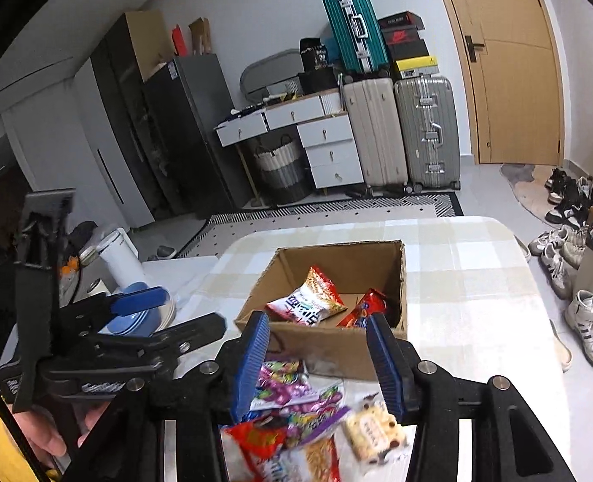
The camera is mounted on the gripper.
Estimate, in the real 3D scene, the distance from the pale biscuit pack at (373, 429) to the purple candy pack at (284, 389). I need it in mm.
Estimated: 123 millimeters.

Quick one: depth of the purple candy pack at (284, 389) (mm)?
290 millimeters, roughly.

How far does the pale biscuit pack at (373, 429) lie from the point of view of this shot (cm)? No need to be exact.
24 centimeters from the camera.

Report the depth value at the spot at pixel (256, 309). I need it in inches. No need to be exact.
Close to 14 inches.

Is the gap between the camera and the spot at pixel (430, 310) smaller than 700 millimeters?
Yep

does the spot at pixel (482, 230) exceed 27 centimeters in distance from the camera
Yep

